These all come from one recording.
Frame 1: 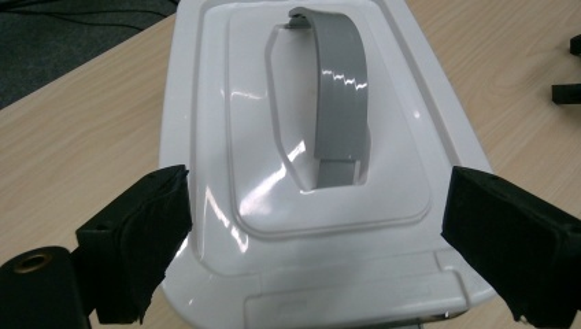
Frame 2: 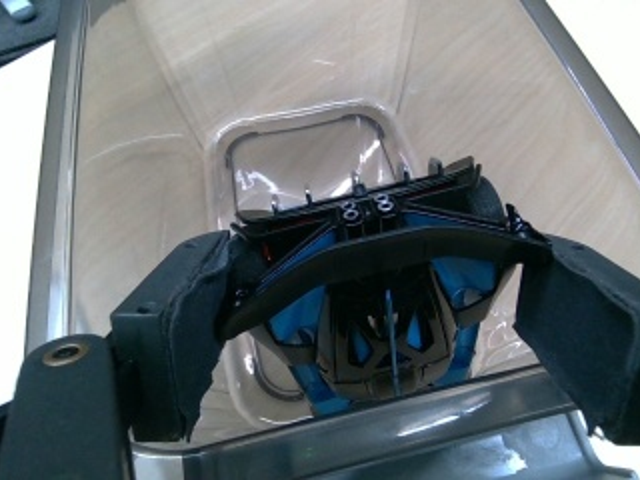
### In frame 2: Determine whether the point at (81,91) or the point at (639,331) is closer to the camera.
From the camera's viewpoint, the closer of the point at (81,91) and the point at (639,331) is the point at (639,331).

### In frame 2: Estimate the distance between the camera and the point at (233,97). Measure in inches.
In camera coordinates, the point at (233,97) has a depth of 12.3 in.

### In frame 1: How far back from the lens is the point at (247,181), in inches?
The image puts the point at (247,181) at a depth of 7.2 in.

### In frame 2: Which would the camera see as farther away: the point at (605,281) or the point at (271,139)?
Of the two, the point at (605,281) and the point at (271,139), the farther is the point at (271,139).

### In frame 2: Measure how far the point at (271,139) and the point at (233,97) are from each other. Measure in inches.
A string stretched from the point at (271,139) to the point at (233,97) would measure 1.9 in.

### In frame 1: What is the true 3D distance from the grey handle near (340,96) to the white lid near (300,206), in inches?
The direct distance between the grey handle near (340,96) and the white lid near (300,206) works out to 2.7 in.

